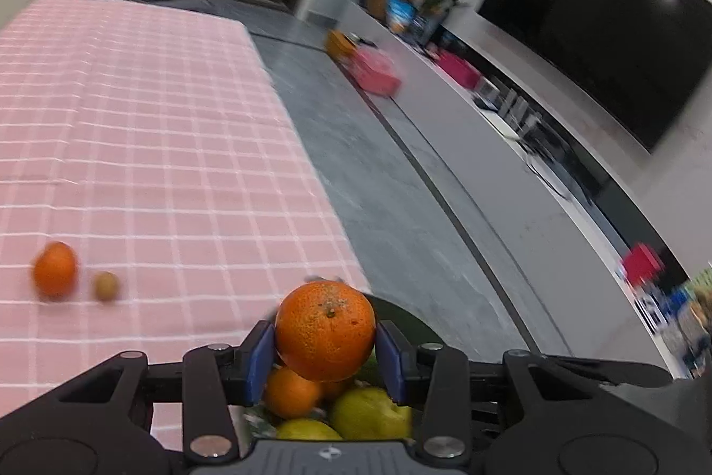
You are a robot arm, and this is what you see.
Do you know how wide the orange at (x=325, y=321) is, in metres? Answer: around 0.037 m
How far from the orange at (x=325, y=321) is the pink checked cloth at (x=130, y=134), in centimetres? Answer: around 44.1 cm
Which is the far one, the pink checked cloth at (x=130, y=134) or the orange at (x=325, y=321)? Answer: the pink checked cloth
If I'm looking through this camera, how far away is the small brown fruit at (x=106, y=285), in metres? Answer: around 0.293 m
